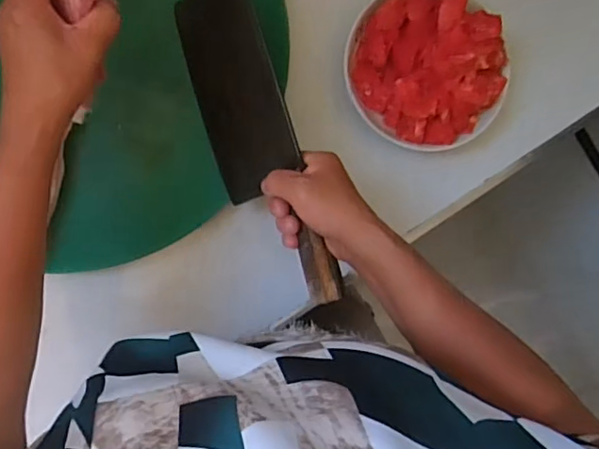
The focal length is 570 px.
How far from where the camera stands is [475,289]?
1604 mm

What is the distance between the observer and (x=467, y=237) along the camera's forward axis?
4.998 ft

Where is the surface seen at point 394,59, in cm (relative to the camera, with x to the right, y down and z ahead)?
(9.7, -16.8, 58.3)

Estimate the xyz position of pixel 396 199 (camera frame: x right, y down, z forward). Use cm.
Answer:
(10.7, -2.8, 63.3)

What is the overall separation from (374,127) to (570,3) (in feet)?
1.017

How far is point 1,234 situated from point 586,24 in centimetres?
68.5

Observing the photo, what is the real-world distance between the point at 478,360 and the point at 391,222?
249 millimetres

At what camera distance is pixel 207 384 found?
305 mm

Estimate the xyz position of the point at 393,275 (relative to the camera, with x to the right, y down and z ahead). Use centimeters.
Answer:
(7.3, 4.0, 44.3)

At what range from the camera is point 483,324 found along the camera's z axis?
423 mm

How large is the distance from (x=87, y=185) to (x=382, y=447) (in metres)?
0.410

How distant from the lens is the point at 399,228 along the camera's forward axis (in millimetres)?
640

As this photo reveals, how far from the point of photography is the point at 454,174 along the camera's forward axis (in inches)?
25.28

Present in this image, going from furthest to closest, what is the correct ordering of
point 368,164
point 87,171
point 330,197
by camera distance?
1. point 368,164
2. point 87,171
3. point 330,197

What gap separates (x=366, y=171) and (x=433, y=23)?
0.166 metres

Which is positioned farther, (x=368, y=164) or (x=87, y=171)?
(x=368, y=164)

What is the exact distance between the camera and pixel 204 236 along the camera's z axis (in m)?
0.617

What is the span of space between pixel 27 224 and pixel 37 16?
13.8 cm

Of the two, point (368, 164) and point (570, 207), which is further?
point (570, 207)

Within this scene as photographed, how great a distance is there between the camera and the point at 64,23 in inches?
14.86

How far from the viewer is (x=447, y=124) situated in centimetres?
58.7

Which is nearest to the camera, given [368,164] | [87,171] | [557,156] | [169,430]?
[169,430]
